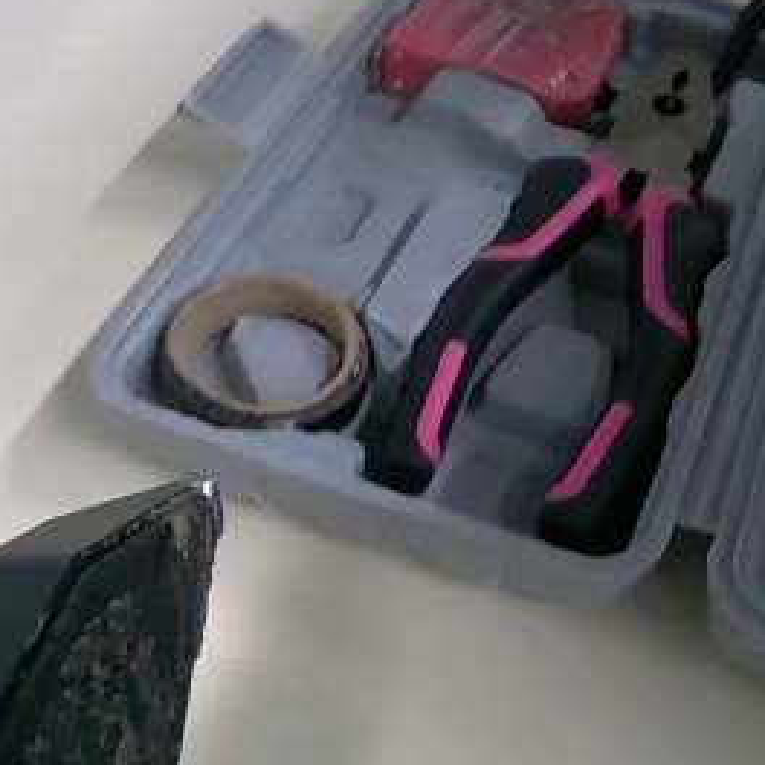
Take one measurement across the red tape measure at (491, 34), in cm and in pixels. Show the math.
True size ~ 6.2 cm
Edges: (395, 21), (621, 53)
Apparent size = sqrt((621 - 395)**2 + (53 - 21)**2) = 228 px
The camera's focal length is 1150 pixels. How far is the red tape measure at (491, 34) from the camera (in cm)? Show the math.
Distance = focal length * true size / apparent size = 1150 * 6.2 / 228 = 31.3 cm
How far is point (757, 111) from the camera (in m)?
0.30
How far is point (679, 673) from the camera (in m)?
0.21
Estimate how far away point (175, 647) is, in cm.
9.1
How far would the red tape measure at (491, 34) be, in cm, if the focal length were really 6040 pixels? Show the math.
Distance = focal length * true size / apparent size = 6040 * 6.2 / 228 = 164.2 cm
